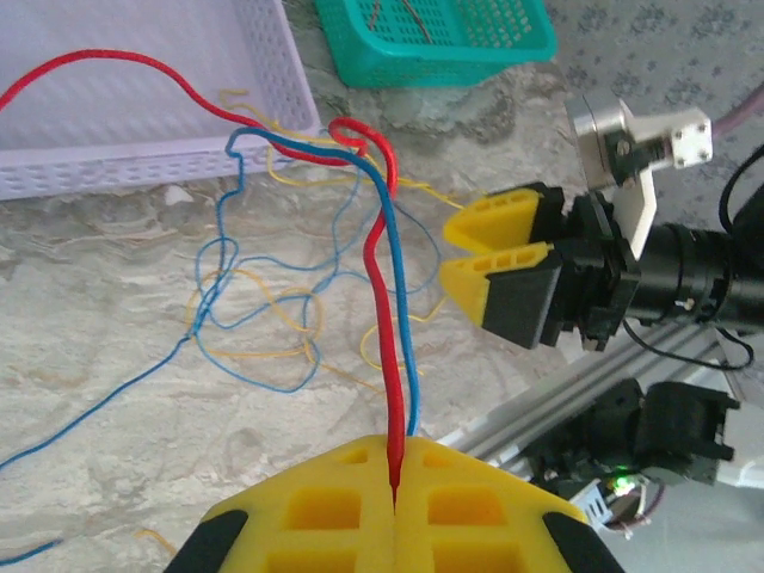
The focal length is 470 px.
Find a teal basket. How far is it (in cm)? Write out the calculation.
Location: (503, 26)
Opposite edges: (328, 44), (555, 44)
Apparent size = 555 − 328 = 227 px
True size ≈ 25.2 cm
Depth = focal length × true size / apparent size = 470 × 25.2 / 227 = 52.2 cm
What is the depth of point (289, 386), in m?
0.400
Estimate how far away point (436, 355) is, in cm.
47.2
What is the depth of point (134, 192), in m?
0.384
